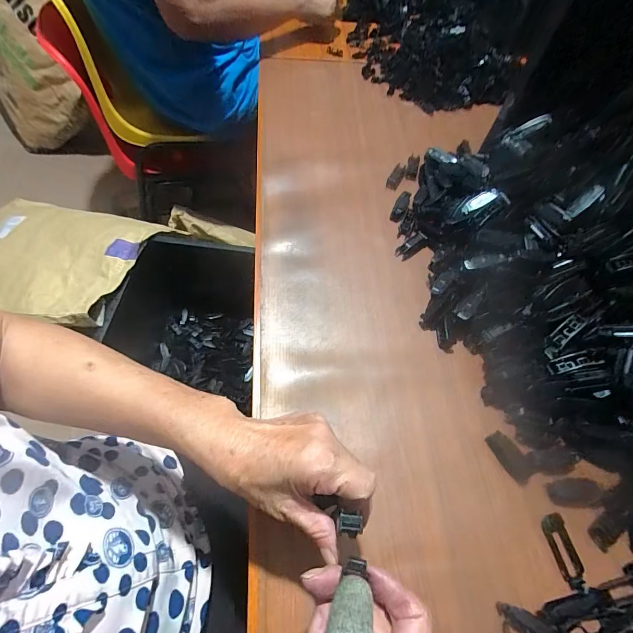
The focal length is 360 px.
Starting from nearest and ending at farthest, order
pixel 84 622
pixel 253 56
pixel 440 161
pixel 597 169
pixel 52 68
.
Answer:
pixel 84 622 < pixel 597 169 < pixel 440 161 < pixel 253 56 < pixel 52 68

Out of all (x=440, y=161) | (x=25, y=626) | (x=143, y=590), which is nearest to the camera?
(x=25, y=626)

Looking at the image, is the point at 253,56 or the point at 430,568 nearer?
the point at 430,568

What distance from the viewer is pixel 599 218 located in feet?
1.357

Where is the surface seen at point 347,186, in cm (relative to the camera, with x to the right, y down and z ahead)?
(5.0, -20.7, 57.4)

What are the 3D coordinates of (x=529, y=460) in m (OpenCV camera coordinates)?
(0.222, 0.149, 0.375)

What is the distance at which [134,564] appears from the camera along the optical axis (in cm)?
29.5

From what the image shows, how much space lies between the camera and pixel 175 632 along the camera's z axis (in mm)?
329

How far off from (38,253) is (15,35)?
74.0 centimetres

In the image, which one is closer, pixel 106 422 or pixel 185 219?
pixel 106 422

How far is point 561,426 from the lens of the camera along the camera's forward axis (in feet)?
1.252

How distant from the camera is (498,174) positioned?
19.88 inches

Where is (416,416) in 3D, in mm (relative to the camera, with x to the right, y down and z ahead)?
(109, 108, 391)

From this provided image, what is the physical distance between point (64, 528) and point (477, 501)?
0.355m

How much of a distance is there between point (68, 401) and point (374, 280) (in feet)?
1.157

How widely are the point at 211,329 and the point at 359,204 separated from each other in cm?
64.7

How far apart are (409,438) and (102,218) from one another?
95.1 cm

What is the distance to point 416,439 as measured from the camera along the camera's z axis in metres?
0.377

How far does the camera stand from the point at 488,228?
473mm

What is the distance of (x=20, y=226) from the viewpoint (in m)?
1.027

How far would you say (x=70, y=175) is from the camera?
1609 millimetres

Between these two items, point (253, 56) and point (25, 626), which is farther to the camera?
point (253, 56)

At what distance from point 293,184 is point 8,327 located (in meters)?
0.399
